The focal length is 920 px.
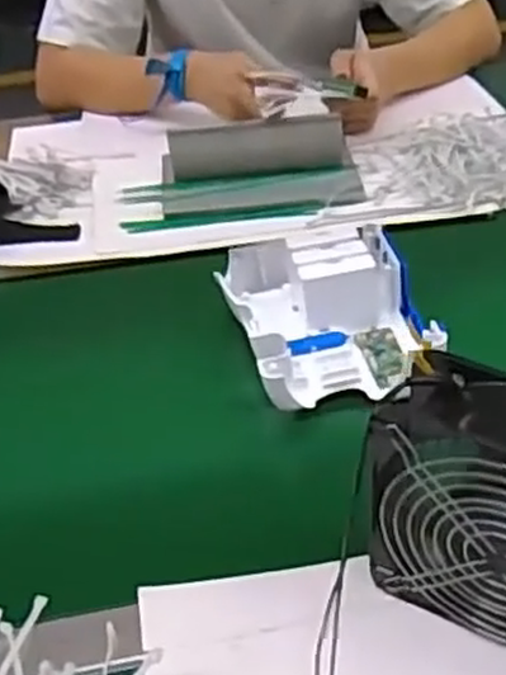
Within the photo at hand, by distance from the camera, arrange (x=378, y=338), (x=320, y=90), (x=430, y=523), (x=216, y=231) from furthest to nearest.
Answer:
(x=320, y=90) → (x=216, y=231) → (x=378, y=338) → (x=430, y=523)

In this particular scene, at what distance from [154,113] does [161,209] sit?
22.4cm

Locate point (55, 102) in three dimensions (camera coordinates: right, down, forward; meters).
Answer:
(-0.235, -0.280, 1.168)

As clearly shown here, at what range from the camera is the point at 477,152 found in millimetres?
932

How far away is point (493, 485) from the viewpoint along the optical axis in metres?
0.423

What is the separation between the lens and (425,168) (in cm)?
93.7

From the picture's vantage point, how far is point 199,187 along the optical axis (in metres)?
0.926

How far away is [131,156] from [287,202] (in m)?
0.210

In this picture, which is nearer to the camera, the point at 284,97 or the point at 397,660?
the point at 397,660

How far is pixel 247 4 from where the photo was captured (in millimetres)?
1229

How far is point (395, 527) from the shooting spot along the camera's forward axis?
48.1cm

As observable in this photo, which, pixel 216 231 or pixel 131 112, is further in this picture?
pixel 131 112

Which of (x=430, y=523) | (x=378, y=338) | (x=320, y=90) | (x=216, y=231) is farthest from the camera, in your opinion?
(x=320, y=90)

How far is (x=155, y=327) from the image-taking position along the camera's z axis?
941 mm

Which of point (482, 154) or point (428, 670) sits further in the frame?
point (482, 154)

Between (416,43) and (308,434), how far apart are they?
629 mm

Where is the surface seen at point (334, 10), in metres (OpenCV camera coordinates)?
(0.109, -0.427, 1.249)

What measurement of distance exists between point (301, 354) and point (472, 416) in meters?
0.247

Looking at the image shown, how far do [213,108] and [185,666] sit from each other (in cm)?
70.7

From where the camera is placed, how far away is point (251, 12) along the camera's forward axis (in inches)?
48.72

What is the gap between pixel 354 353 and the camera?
0.694 metres

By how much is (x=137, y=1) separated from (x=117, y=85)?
15.4 centimetres

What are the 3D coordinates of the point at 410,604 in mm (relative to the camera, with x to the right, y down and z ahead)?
(91, 155, 516)
